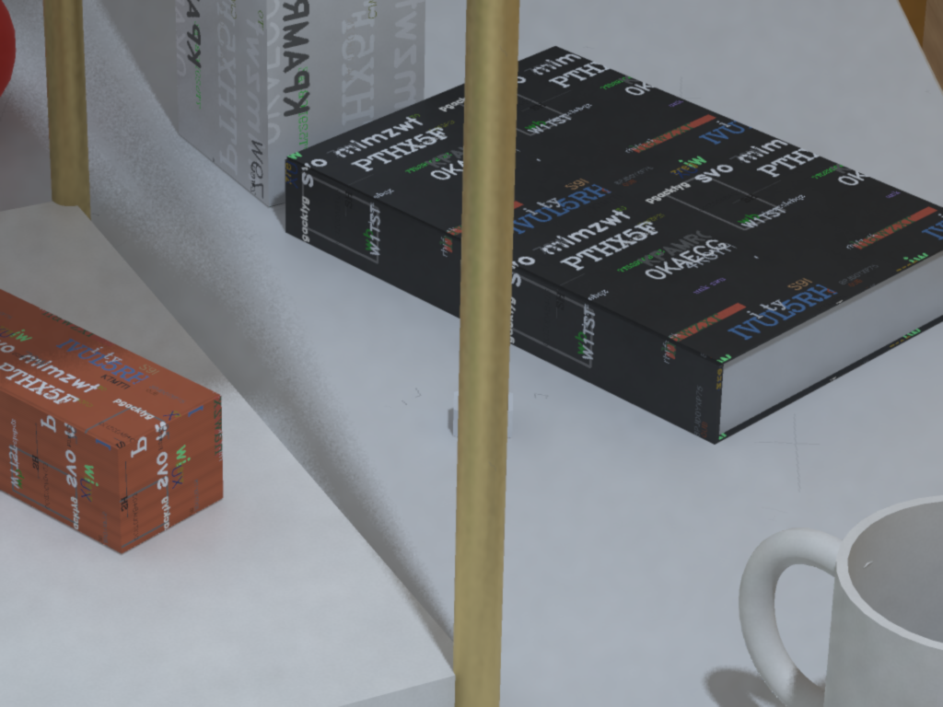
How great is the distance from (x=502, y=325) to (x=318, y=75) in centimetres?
34.5

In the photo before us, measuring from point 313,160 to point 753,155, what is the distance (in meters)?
0.158

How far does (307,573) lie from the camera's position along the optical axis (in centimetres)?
102.3

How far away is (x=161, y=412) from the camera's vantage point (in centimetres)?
102.9

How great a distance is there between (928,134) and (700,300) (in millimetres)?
219

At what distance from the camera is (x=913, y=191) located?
128.3cm

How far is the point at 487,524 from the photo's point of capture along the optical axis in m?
0.950

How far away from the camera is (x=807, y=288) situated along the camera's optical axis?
115.2cm

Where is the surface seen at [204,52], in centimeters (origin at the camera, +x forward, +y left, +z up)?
(127.5, 9.8, 11.1)

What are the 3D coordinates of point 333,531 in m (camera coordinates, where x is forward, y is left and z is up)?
(1.044, 0.042, -0.054)

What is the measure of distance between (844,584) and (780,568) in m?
0.051

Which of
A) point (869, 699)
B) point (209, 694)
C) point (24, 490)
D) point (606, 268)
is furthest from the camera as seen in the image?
point (606, 268)

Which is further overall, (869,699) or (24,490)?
(24,490)

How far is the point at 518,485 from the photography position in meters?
1.097

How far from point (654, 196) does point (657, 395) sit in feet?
0.336

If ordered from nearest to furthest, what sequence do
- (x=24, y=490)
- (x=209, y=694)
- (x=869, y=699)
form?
(x=869, y=699)
(x=209, y=694)
(x=24, y=490)

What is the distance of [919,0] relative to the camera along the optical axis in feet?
9.985

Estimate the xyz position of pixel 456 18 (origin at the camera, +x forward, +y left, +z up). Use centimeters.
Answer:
(141.3, 0.6, 13.7)

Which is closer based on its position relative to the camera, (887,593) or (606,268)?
(887,593)

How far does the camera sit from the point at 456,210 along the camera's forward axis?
3.925 ft

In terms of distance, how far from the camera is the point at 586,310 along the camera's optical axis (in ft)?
3.751

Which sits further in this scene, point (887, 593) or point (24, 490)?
point (24, 490)

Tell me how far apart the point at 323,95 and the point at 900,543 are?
389 millimetres
